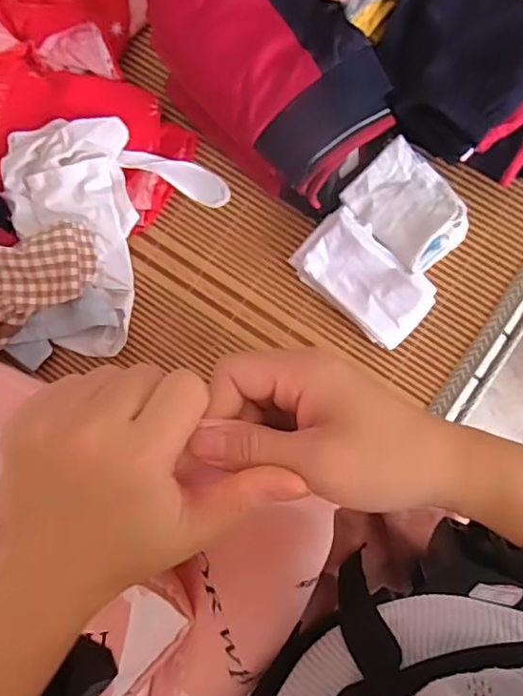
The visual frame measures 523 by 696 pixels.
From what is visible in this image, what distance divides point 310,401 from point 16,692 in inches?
6.39

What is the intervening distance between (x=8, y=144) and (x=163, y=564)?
78.0cm

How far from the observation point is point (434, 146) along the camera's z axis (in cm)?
74.1

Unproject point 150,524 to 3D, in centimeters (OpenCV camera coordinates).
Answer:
(-4.3, 7.0, 22.6)

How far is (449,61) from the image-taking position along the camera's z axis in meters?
0.710

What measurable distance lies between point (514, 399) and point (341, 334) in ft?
2.008

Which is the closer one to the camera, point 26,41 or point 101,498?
point 101,498

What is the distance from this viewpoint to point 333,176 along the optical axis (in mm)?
789

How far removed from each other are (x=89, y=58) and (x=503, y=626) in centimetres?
84.2

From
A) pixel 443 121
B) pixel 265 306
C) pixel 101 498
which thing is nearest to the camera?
pixel 101 498

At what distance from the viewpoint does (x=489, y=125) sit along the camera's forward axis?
68.5 centimetres

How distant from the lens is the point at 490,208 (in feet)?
2.551

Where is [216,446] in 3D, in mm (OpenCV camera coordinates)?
(-18, 41, 240)

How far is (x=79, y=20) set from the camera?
0.847 metres

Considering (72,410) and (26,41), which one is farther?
(26,41)

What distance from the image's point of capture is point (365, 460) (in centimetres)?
22.3

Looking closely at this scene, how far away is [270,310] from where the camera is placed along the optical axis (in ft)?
2.633

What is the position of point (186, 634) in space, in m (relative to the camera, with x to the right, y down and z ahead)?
(-0.070, 0.268, 0.528)

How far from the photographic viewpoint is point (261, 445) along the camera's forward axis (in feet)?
0.763

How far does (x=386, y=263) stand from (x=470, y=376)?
182 mm

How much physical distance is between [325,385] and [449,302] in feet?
1.914

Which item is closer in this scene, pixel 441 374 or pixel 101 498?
pixel 101 498

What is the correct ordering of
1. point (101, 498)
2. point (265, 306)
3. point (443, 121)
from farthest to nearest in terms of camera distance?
point (265, 306), point (443, 121), point (101, 498)
